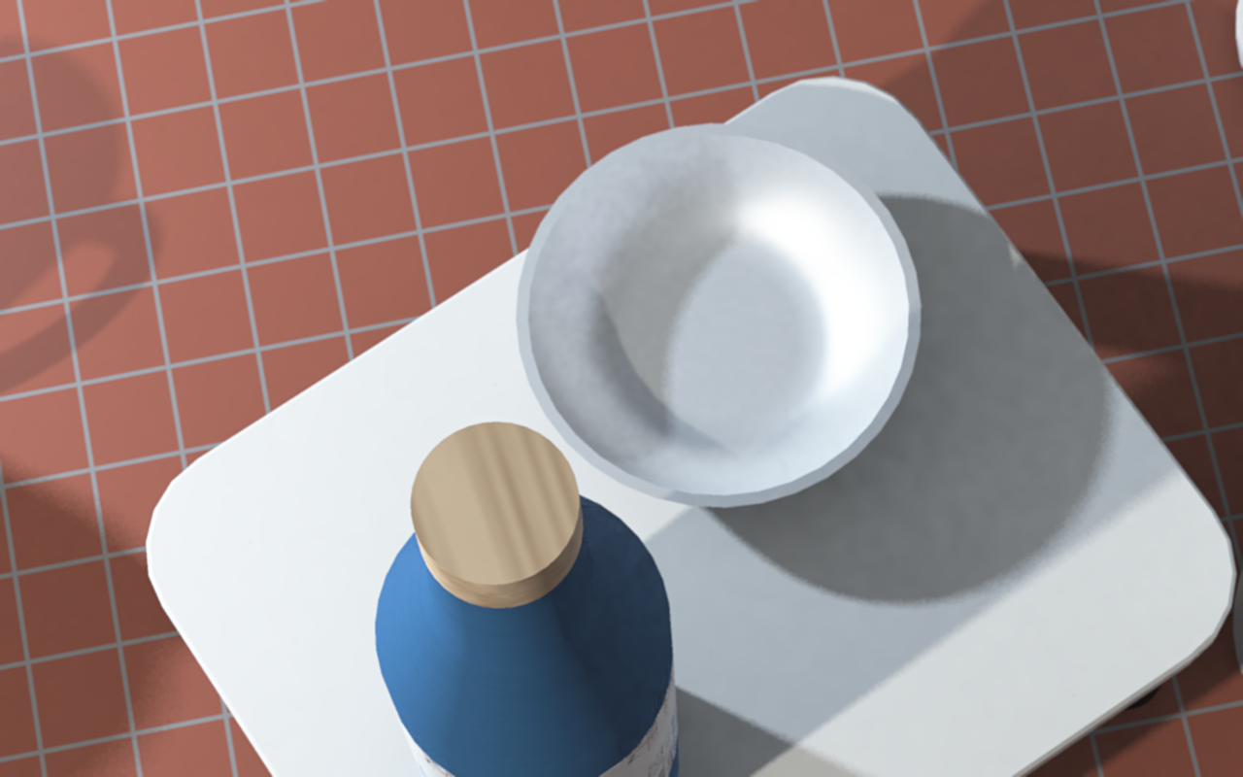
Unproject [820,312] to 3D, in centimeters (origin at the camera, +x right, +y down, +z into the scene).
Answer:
(4.9, -1.9, 87.5)

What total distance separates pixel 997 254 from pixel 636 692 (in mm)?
221

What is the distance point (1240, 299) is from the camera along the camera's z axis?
3.178 feet

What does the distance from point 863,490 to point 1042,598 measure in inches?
1.99

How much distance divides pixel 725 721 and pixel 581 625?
18.0 cm

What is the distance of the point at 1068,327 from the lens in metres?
0.876

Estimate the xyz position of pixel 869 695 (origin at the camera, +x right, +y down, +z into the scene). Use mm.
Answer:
(60, 74, 850)

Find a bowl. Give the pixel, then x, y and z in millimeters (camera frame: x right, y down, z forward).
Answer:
(718, 315), at (24, -18, 876)

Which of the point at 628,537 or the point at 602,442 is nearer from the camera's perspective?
the point at 628,537

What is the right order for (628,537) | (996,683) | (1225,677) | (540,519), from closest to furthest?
(540,519), (628,537), (996,683), (1225,677)

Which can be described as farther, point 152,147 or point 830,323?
point 152,147

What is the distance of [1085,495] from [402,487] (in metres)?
0.167

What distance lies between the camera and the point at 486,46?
997 millimetres

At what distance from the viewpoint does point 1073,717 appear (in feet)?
2.778

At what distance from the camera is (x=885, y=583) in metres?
0.858

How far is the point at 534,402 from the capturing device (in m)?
0.874

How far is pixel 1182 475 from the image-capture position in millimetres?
864

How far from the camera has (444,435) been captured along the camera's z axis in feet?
2.862
